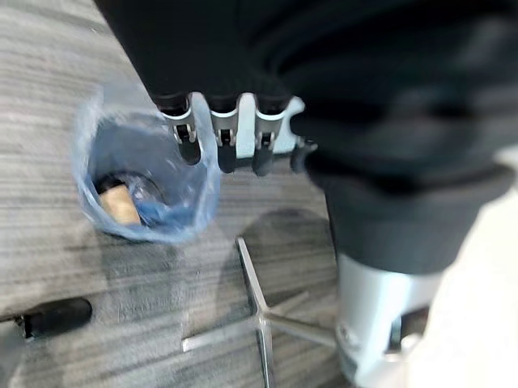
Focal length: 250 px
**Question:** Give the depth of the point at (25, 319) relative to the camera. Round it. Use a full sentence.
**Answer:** Relative to the camera, the point at (25, 319) sits at a depth of 46 centimeters.

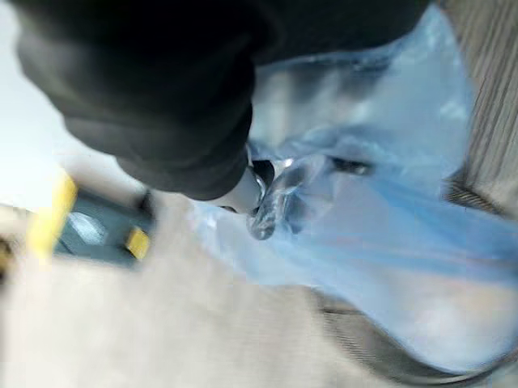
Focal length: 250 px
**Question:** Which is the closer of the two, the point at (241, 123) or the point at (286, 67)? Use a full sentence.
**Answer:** The point at (241, 123) and the point at (286, 67) differ in depth, and the closer of them is the point at (241, 123).

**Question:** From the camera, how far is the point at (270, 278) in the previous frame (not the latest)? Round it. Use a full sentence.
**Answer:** The camera is separated from the point at (270, 278) in the previous frame (not the latest) by 76 centimeters.

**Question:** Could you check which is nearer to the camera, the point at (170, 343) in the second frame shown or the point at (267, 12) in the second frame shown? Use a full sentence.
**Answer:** Looking at the point at (170, 343) in the second frame shown and the point at (267, 12) in the second frame shown, the camera sits closer to the point at (267, 12) in the second frame shown.

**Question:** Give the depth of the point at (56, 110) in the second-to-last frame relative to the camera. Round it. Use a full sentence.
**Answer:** The depth of the point at (56, 110) in the second-to-last frame is 54 centimeters.

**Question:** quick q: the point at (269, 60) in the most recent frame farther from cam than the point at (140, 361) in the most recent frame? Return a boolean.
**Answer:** False

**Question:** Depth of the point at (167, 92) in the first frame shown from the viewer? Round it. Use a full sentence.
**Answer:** Along the camera's viewing axis, the point at (167, 92) in the first frame shown is 9 centimeters out.

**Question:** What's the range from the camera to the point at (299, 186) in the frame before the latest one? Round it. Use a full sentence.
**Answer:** The estimated depth of the point at (299, 186) in the frame before the latest one from the camera is 88 centimeters.

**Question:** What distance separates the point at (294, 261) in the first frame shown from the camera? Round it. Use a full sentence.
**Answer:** Looking through the camera, the point at (294, 261) in the first frame shown is about 83 centimeters away.

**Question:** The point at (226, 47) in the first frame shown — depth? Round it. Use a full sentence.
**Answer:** The point at (226, 47) in the first frame shown is at a depth of 6 centimeters.

